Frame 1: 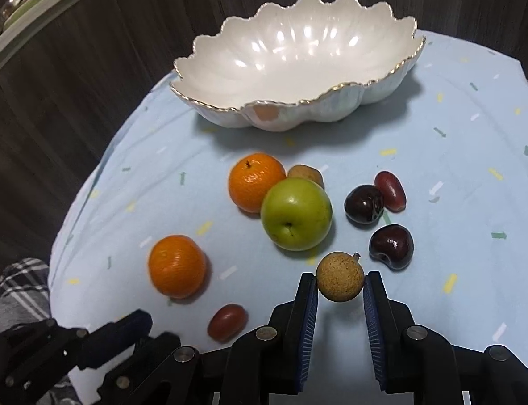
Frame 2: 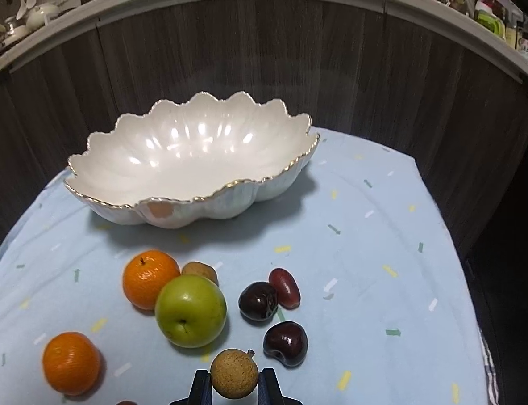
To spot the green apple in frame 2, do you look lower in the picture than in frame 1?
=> yes
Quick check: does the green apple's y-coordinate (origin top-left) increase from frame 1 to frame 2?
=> yes
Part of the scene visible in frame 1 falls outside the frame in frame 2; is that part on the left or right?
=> left
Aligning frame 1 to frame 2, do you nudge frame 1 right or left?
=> left
